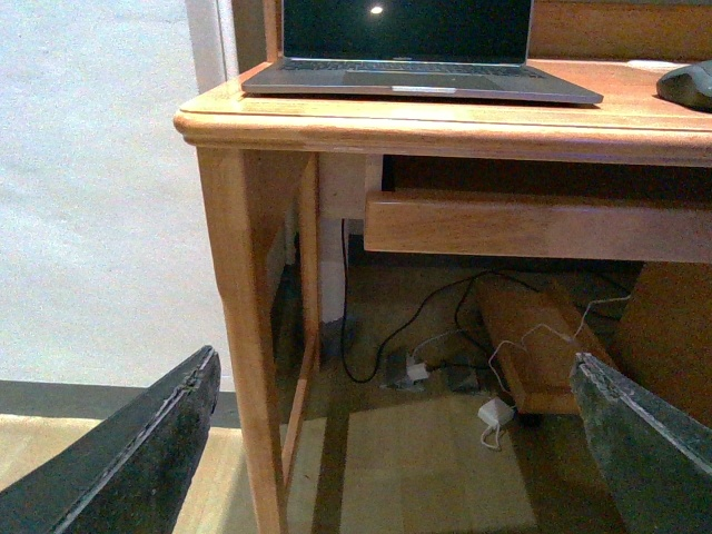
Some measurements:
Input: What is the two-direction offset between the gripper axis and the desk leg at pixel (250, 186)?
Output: left: 95 millimeters; down: 52 millimeters
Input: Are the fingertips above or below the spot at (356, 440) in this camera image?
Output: above
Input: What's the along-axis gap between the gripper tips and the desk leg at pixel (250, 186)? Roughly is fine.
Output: around 277 millimeters
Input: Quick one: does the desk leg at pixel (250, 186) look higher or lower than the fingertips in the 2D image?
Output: higher
